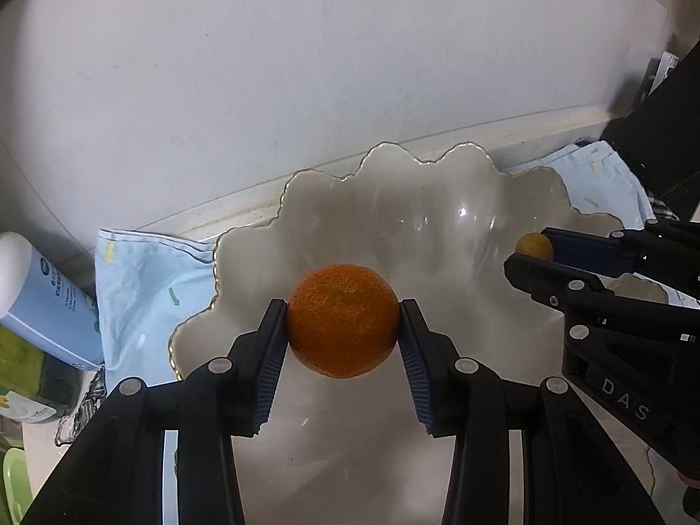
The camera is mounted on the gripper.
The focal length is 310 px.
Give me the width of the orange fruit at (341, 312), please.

1.6 inches

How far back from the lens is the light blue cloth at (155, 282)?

7.8 inches

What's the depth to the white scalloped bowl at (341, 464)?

5.5 inches

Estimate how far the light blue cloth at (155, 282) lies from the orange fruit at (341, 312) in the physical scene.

6.6 inches

